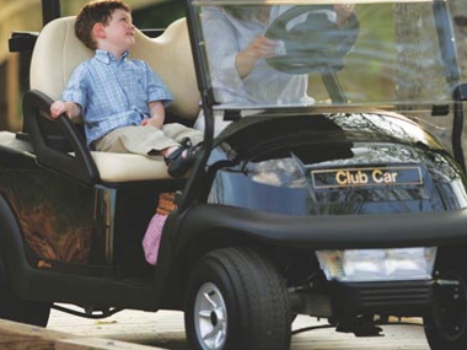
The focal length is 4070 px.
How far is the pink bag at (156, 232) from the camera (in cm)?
1375.8
